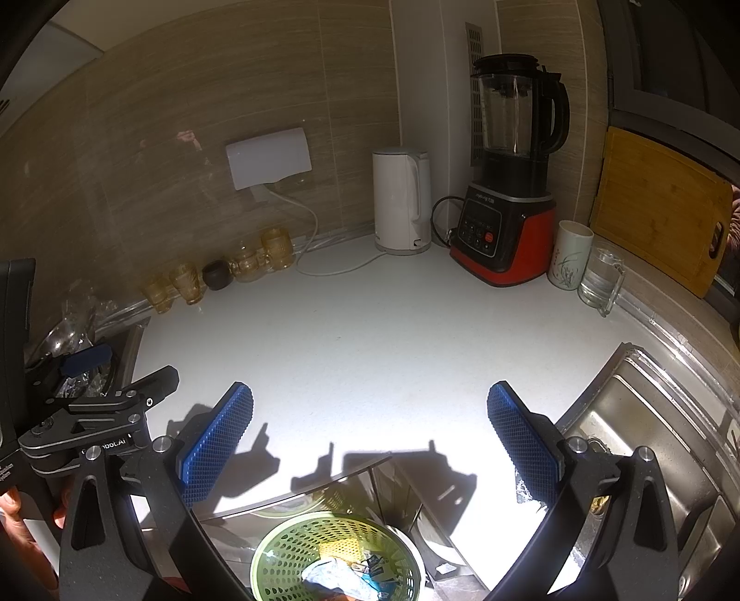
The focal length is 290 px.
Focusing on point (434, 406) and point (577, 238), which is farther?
point (577, 238)

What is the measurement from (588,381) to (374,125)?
2.487ft

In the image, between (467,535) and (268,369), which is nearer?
(467,535)

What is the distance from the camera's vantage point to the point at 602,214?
1.705 feet

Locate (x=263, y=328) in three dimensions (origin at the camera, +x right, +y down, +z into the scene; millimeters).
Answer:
(-202, 44, 520)

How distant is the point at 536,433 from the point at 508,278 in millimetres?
531

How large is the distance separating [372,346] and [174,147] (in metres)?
0.617

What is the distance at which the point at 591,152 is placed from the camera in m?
0.429

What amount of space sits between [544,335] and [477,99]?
56.1cm

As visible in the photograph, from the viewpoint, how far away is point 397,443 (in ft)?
1.064

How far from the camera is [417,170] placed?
55.0cm

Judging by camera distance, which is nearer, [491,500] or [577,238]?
[491,500]

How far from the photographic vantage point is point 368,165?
0.715 meters

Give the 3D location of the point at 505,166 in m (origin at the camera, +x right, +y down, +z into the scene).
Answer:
(0.268, -0.272, 0.464)

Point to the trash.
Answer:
[342, 578]

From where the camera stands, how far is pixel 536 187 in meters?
0.457

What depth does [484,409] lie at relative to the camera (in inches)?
13.64

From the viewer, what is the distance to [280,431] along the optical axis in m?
0.345
